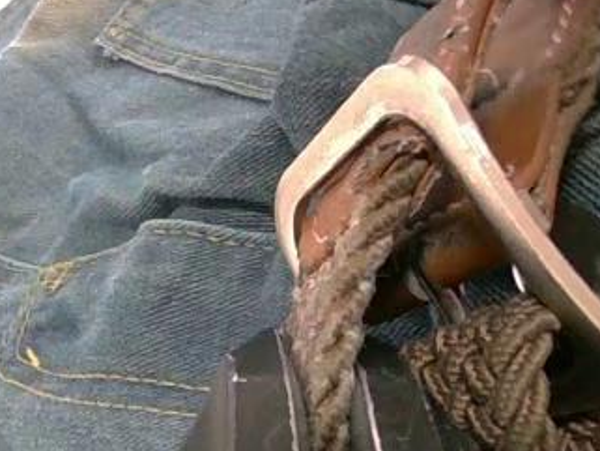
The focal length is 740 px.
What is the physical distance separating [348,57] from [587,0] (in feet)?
0.15

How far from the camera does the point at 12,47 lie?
28.8 centimetres

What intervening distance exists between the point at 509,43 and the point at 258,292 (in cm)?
6.8

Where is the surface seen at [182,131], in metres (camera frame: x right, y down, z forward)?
(-0.032, -0.025, 0.202)

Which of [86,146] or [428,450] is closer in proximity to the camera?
[428,450]

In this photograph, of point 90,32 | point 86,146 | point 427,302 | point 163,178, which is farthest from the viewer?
point 90,32

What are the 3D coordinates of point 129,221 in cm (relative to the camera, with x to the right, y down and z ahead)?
(-4.4, -0.1, 18.6)

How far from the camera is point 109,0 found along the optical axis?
0.947 ft

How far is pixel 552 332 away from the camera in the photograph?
0.08 meters

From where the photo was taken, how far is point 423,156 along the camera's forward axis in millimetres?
89

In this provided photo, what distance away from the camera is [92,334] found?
15.9cm

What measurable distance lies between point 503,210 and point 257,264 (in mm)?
72

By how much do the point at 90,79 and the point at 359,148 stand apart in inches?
7.28

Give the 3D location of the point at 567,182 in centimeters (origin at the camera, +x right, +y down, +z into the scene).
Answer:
(3.6, -0.6, 10.3)

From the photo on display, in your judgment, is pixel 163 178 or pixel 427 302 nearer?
pixel 427 302

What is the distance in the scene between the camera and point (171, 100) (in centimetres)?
22.5

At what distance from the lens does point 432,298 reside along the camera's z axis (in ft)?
0.30

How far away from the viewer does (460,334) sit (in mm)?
84

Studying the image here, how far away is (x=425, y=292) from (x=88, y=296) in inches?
4.09

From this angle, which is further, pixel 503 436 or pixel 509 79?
pixel 509 79

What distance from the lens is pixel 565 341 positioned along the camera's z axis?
8.4 cm

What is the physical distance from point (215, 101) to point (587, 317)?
0.15 metres

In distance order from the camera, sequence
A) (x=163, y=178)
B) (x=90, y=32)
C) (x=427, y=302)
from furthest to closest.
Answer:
1. (x=90, y=32)
2. (x=163, y=178)
3. (x=427, y=302)
